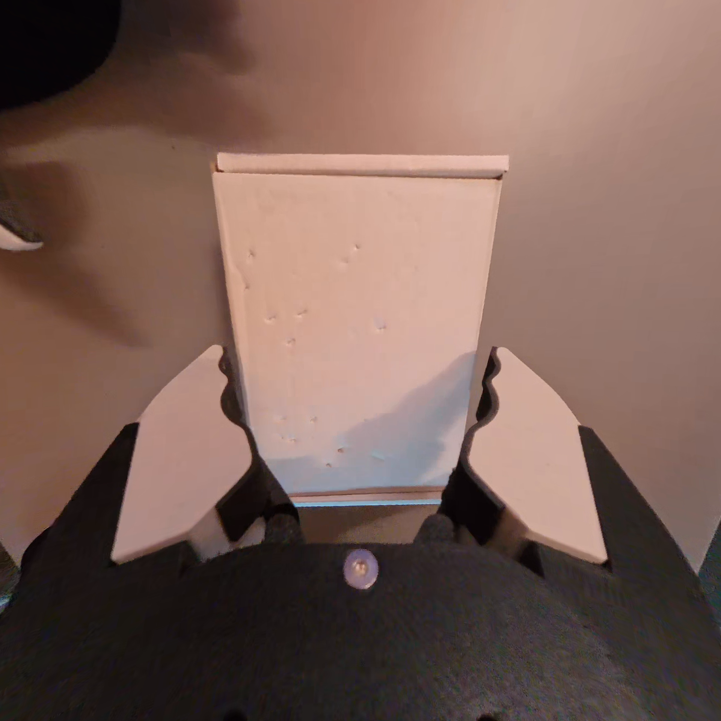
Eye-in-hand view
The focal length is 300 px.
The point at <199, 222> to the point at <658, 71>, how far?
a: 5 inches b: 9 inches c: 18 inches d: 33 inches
b
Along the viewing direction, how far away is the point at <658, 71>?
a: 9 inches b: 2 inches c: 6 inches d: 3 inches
c
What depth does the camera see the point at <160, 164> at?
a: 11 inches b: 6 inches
b
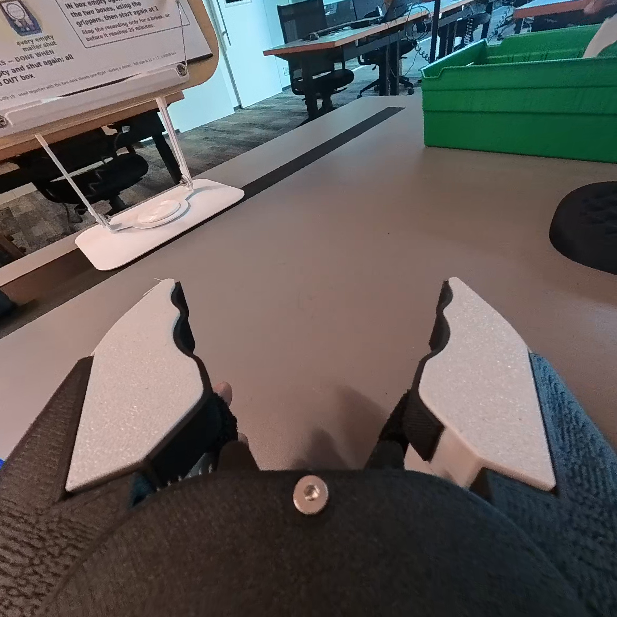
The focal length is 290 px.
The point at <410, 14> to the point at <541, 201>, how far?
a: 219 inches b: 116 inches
b
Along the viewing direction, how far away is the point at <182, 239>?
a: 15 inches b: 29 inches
a
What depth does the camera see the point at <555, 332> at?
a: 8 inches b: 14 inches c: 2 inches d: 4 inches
a
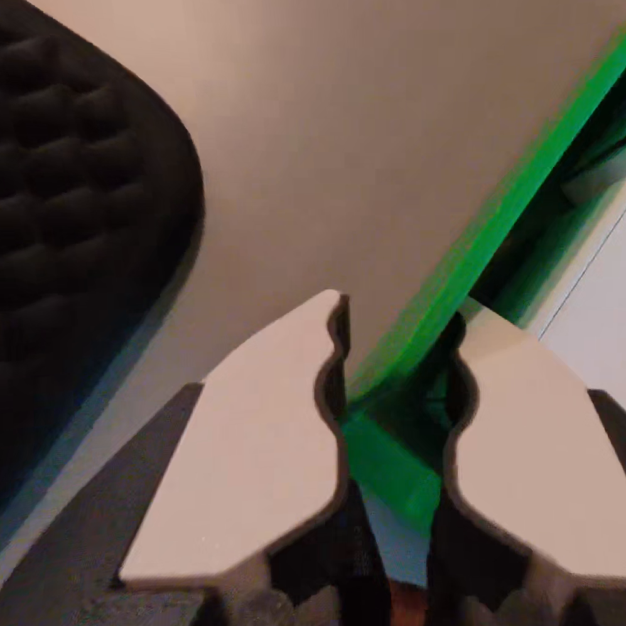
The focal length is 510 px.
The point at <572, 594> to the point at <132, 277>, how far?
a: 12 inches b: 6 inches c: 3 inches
b
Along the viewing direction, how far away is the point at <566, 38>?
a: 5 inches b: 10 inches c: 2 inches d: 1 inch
b
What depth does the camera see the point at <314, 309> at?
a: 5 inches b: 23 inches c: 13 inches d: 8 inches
a
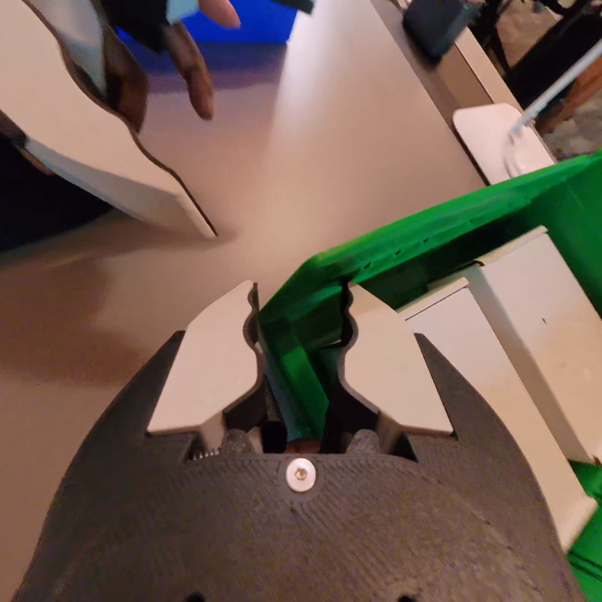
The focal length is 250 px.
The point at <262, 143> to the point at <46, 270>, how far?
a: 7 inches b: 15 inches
a
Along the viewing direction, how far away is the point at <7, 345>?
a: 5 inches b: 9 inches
a
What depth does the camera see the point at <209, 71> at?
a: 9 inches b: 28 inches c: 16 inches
a
